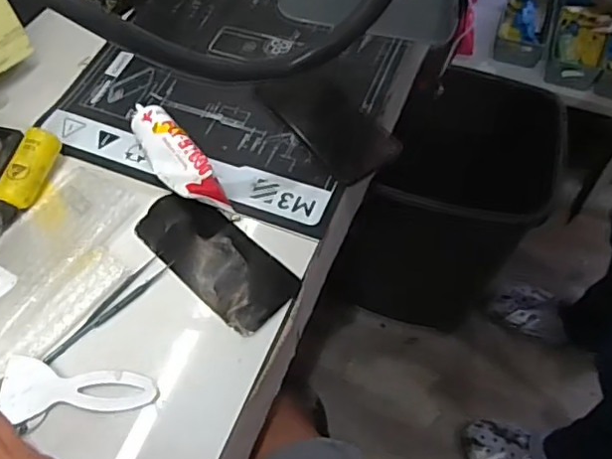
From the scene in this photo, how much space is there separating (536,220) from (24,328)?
765 mm

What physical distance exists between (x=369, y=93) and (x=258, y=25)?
7.38 inches

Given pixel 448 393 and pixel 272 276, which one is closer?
pixel 272 276

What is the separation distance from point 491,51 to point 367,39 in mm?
799

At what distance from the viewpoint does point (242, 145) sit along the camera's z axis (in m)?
0.606

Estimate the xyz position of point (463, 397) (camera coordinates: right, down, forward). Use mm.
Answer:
(316, 339, 1235)

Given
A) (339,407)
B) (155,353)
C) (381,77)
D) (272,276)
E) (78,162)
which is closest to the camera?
(272,276)

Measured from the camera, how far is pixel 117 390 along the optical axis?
0.472 metres

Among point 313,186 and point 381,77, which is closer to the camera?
point 313,186

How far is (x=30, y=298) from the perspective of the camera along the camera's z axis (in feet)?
1.621

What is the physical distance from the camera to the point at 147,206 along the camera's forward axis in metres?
0.561

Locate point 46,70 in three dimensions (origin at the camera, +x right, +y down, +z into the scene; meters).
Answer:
(-0.306, -0.188, 0.673)

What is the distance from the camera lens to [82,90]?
2.128ft

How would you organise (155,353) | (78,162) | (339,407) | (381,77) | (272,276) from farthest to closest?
1. (339,407)
2. (155,353)
3. (381,77)
4. (78,162)
5. (272,276)

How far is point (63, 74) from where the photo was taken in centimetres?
67.1

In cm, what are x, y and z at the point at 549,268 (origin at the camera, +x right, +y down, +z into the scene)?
(51.2, 8.1, 129.2)

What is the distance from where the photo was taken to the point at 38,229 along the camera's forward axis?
545mm

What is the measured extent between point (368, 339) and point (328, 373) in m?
0.118

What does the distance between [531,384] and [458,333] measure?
0.553ft

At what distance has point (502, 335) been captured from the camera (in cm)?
127.2

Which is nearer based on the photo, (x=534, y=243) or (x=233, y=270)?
(x=233, y=270)

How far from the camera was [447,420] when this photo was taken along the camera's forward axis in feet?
3.908

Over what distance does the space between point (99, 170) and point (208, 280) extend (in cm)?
16.7
